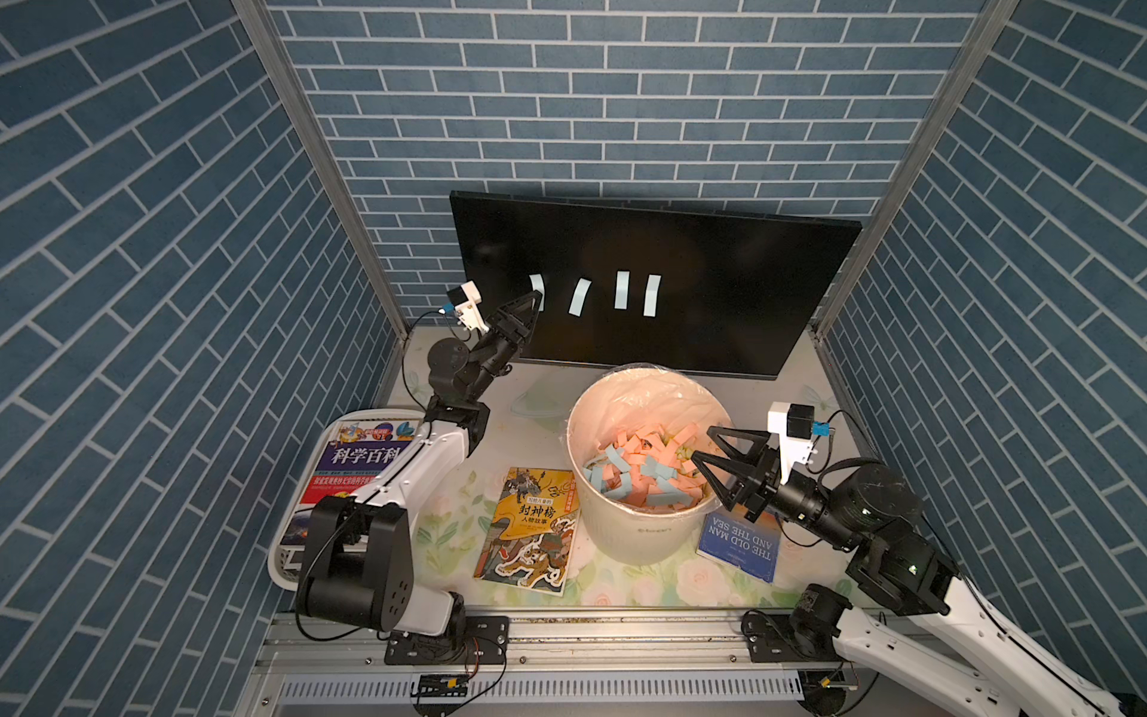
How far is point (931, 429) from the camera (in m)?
0.88
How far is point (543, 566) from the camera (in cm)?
81.0
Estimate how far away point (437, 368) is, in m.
0.59
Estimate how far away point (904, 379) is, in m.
0.95
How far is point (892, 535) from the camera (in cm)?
45.3
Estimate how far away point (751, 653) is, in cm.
73.8
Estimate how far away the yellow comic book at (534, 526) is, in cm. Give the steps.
Opposite edges: (493, 518), (574, 535)
Physical size ≈ 16.9 cm
Size in pixels = sqrt((574 - 493)^2 + (535 - 518)^2) = 83 px
Focal length ≈ 440 px
Depth = focal length * physical size / size in pixels = 440 * 16.9 / 83 = 89.6 cm
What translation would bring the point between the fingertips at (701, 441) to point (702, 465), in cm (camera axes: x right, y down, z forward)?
-0.6, 2.5, -3.1
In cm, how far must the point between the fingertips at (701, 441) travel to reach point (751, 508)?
10.1
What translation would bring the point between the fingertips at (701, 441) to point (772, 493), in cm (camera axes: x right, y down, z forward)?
6.1, 4.5, -8.0
